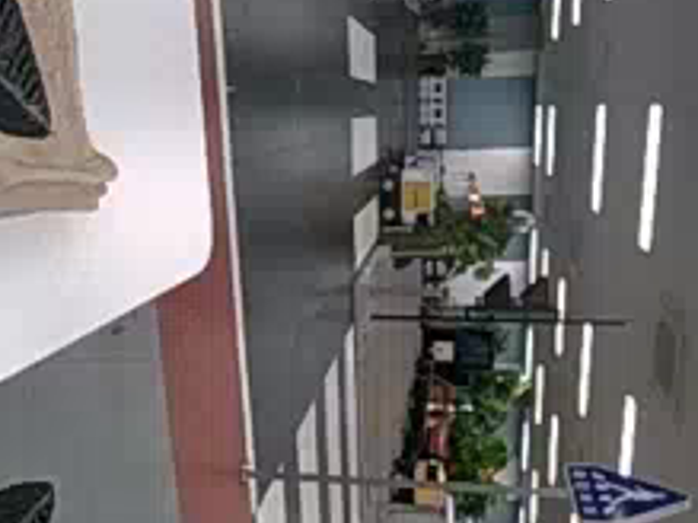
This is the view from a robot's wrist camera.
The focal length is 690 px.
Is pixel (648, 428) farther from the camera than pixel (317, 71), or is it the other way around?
pixel (648, 428)
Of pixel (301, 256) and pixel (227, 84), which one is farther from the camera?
pixel (301, 256)
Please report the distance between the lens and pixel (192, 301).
2.79 meters
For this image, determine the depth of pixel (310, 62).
4.98 meters
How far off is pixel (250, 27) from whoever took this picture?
3.64 meters
